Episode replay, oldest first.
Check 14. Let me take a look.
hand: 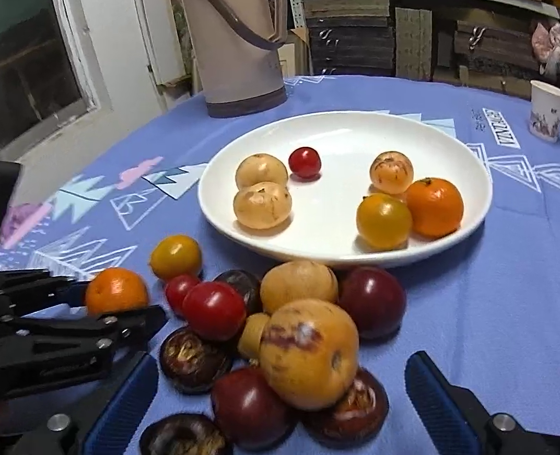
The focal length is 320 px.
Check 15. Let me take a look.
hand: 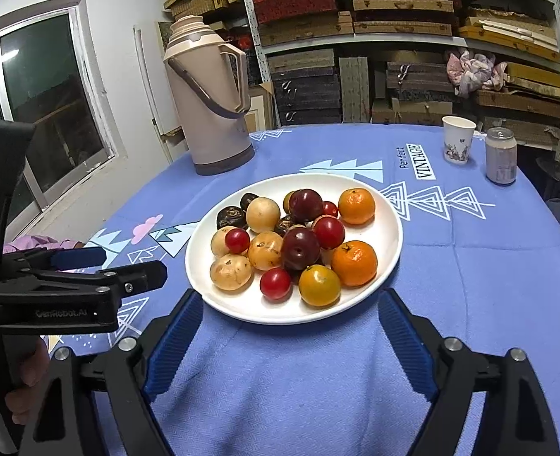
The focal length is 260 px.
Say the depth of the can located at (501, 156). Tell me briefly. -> The can located at (501, 156) sits 0.292 m from the camera.
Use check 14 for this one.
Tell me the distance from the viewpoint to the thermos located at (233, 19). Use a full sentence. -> Along the camera's viewing axis, the thermos located at (233, 19) is 0.436 m out.
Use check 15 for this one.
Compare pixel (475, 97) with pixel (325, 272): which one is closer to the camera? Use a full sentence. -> Looking at pixel (475, 97) and pixel (325, 272), the camera sits closer to pixel (325, 272).
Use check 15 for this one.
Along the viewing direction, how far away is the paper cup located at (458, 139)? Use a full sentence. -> From where the picture was taken, the paper cup located at (458, 139) is about 0.371 m away.
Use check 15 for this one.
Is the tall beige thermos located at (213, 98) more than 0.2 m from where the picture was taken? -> yep
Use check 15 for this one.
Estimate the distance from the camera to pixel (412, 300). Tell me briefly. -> In camera coordinates, pixel (412, 300) has a depth of 0.219 m.
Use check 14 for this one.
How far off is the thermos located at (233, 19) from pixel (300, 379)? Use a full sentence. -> The distance separating pixel (300, 379) and the thermos located at (233, 19) is roughly 0.520 m.
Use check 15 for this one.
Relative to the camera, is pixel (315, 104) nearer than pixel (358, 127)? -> nope
